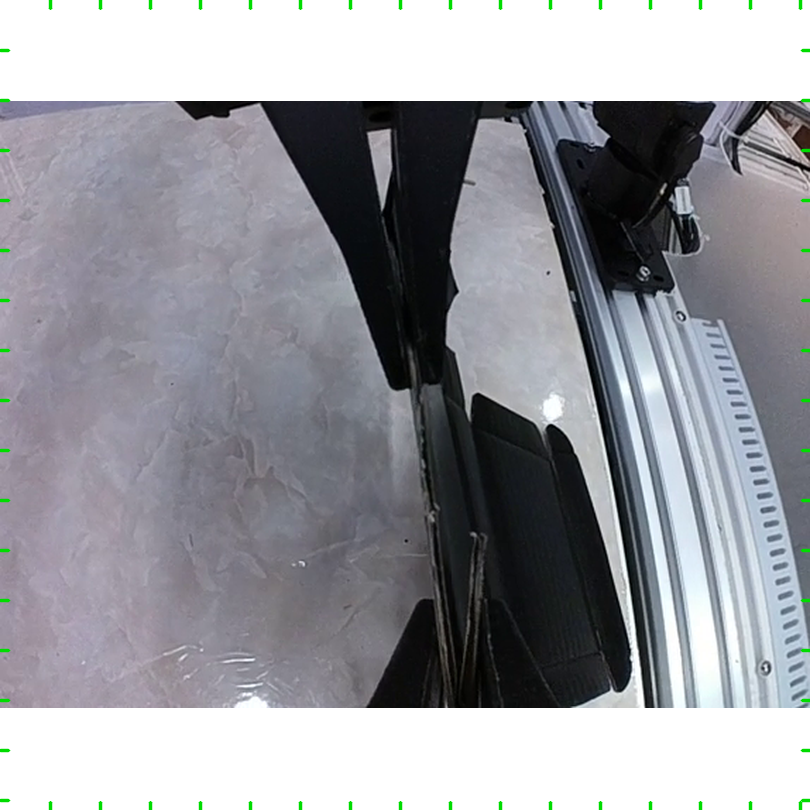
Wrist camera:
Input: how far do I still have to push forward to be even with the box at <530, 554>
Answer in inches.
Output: 4.0
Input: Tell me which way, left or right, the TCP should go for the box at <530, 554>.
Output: right
